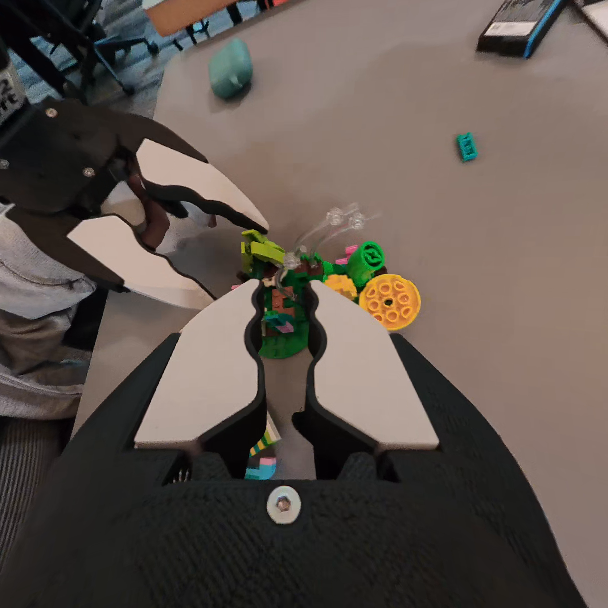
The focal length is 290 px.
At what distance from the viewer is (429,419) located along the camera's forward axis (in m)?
0.07

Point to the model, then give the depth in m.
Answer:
(281, 331), 0.190 m

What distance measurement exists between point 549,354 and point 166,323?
26.4 centimetres

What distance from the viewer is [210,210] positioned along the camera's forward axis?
187mm

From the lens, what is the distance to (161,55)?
1.94 m

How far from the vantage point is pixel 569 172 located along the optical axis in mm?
189

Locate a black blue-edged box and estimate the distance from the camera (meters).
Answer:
(519, 25), 0.221 meters

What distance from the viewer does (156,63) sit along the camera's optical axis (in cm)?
192.1

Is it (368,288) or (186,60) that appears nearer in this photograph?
(368,288)

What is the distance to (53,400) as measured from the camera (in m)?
0.29

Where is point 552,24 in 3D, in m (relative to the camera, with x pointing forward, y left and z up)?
(0.225, -0.181, 0.205)

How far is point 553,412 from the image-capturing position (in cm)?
15.4

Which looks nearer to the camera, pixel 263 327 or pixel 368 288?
pixel 368 288

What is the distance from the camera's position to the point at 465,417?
0.234 feet

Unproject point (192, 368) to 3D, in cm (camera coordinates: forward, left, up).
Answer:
(8.0, 3.2, -1.8)

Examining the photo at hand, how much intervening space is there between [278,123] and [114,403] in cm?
29.7

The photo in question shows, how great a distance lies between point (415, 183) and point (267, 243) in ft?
0.40

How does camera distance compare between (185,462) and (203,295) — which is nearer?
(185,462)

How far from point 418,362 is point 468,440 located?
0.02 meters

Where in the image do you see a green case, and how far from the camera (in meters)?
[230, 67], 0.297 meters
